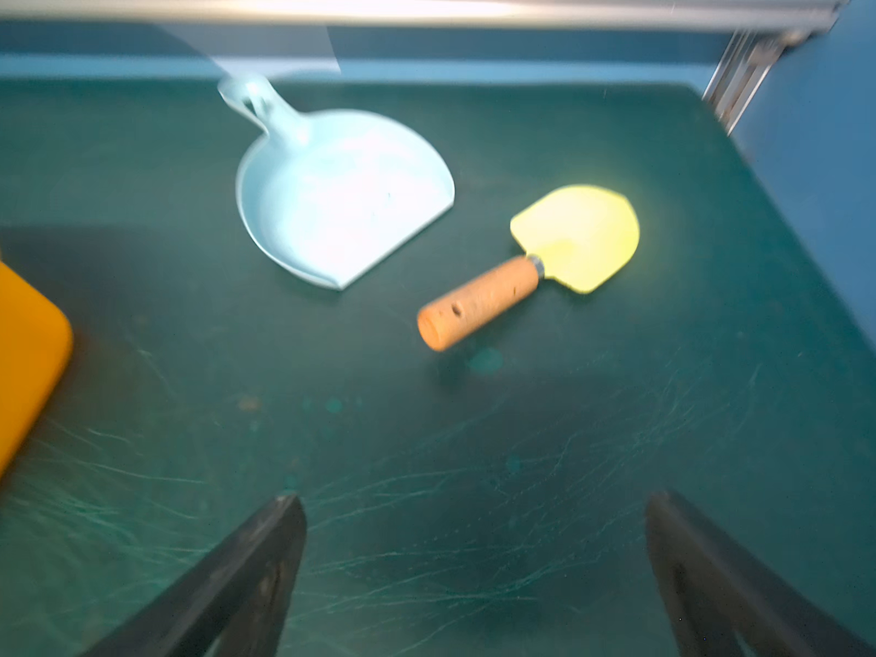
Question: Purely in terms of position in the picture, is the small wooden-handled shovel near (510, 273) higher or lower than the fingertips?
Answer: The small wooden-handled shovel near (510, 273) is higher in the picture.

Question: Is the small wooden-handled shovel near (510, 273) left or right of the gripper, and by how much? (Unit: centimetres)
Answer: Looks like 2.7 centimetres to the right.

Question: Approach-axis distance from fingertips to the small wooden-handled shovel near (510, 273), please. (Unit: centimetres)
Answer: 15.8 centimetres along the approach axis.

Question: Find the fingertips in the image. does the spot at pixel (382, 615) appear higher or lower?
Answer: In the image, the spot at pixel (382, 615) appears lower than the fingertips.

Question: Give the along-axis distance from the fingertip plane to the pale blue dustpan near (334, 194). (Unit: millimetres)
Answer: Approx. 226 millimetres.

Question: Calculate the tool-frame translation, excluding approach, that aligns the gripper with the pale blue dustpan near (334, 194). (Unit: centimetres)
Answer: It's 10.1 centimetres to the left and 4.2 centimetres up in the gripper's frame.

